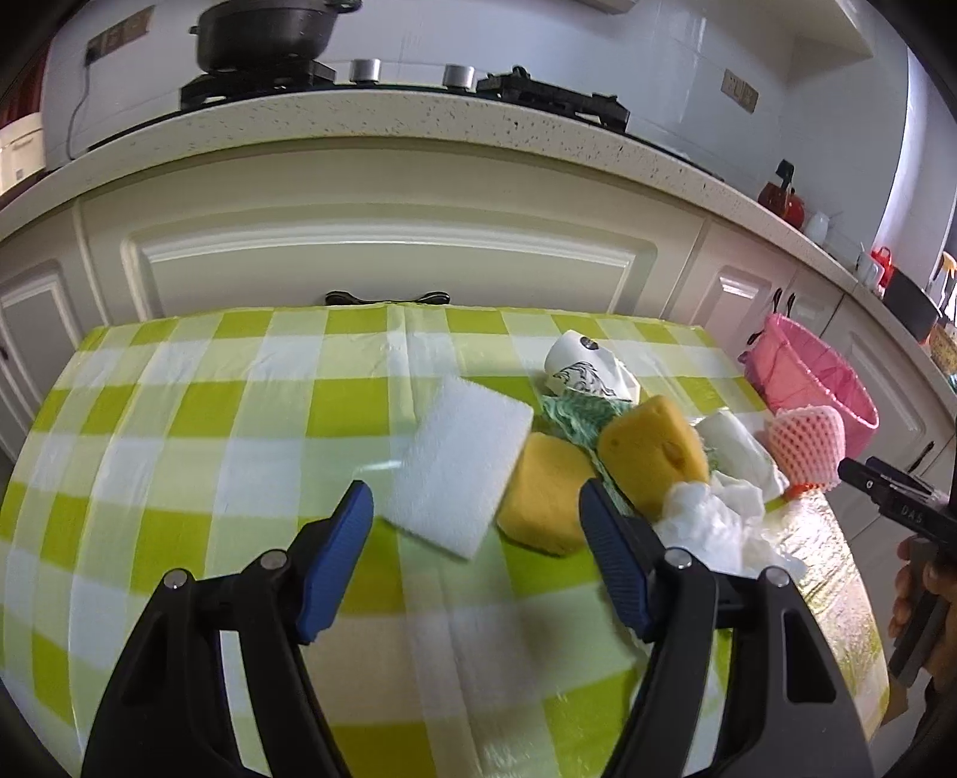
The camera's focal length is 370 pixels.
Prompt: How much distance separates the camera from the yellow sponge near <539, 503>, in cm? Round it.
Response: Approximately 18cm.

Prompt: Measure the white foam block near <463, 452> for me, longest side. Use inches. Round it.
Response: Approximately 3in.

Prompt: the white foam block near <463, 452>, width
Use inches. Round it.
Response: roughly 2in

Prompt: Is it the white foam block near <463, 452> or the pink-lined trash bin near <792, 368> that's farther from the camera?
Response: It would be the pink-lined trash bin.

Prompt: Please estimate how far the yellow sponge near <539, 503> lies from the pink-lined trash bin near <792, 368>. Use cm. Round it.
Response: Approximately 38cm.

